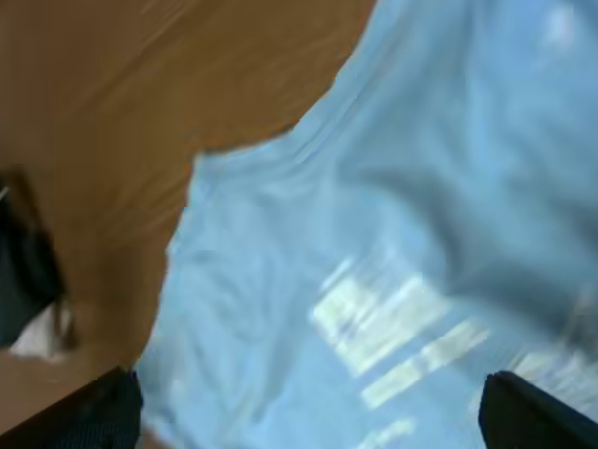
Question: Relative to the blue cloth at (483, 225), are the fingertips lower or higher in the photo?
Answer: Lower.

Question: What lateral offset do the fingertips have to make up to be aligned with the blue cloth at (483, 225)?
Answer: Right: 7.7 cm.

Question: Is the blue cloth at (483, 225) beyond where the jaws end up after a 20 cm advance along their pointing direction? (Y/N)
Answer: N.

